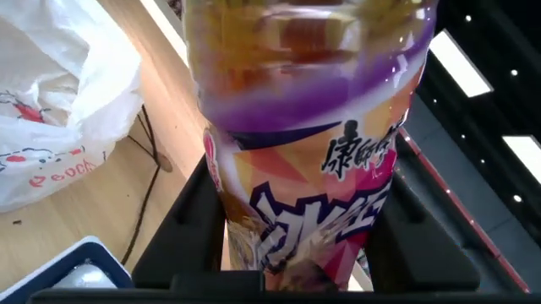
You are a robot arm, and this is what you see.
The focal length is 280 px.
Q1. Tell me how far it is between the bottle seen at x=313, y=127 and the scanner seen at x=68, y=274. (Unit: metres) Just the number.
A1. 0.209

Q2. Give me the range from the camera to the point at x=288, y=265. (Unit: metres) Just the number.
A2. 0.085

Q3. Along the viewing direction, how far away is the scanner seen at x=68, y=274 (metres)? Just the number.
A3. 0.183

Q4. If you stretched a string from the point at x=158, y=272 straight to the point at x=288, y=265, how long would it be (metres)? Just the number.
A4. 0.038

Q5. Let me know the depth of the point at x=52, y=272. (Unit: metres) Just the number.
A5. 0.176

